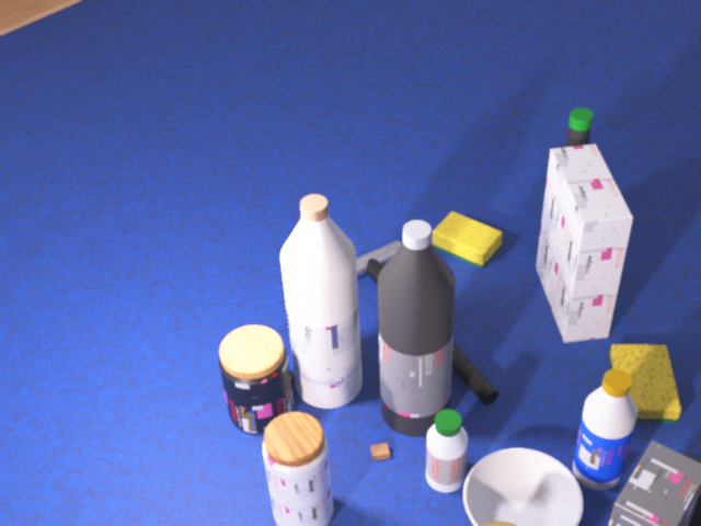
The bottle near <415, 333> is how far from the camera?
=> 3.7 ft.
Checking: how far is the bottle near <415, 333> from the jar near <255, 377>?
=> My estimate is 0.7 ft.
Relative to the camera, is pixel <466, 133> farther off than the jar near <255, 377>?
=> Yes
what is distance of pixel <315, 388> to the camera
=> Pixel <315, 388> sits about 4.1 ft away.
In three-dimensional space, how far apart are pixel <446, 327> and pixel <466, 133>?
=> I get 2.1 ft.
